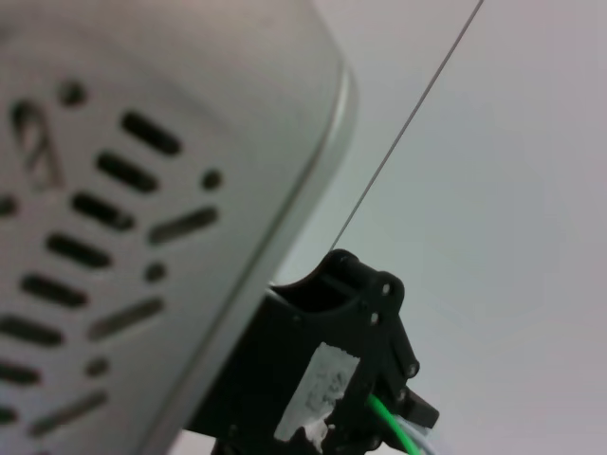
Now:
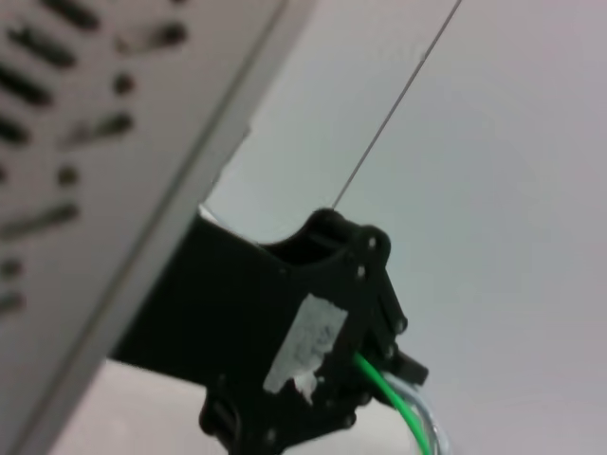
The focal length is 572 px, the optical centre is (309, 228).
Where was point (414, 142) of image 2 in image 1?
[432, 152]
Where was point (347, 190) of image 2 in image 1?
[364, 200]
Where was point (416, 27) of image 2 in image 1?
[434, 36]
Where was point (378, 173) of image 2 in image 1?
[395, 184]
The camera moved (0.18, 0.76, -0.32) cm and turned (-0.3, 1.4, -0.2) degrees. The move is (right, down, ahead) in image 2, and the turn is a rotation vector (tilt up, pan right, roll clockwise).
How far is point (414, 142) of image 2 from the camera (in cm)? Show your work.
In image 1: (432, 152)
Lens distortion: small
Without the rotation = (432, 152) rotated by (0.3, -1.4, 0.2) degrees = (418, 150)
Disparity in y = 150 - 142 = 8 px, too small to triangulate
Depth by eye ≈ 50.6 cm
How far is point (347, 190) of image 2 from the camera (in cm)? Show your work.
In image 1: (364, 200)
Lens distortion: small
Without the rotation = (364, 200) rotated by (0.3, -1.4, 0.2) degrees = (350, 197)
Disparity in y = 197 - 190 = 7 px, too small to triangulate
Depth by eye ≈ 54.4 cm
